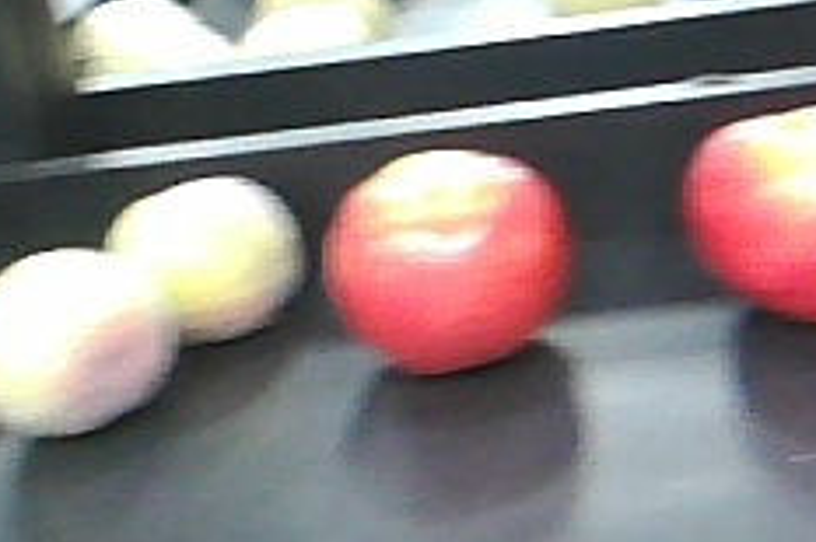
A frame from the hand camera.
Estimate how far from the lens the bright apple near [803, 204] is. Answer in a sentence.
The bright apple near [803, 204] has a depth from the camera of 70.9 cm.

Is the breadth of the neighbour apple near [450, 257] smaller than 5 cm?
No.

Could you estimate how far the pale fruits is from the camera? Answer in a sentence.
The distance between the lens and the pale fruits is 71.3 cm.

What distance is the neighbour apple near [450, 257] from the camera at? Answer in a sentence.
From the lens, the neighbour apple near [450, 257] is about 70.8 cm away.

